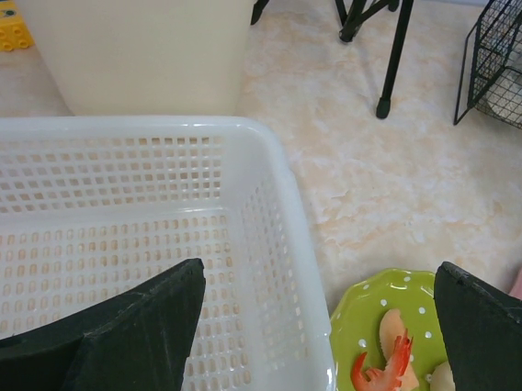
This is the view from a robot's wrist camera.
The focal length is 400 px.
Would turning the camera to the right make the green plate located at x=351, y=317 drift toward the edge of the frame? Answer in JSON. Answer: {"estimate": "no"}
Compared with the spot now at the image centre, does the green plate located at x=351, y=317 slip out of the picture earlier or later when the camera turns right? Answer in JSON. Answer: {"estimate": "later"}
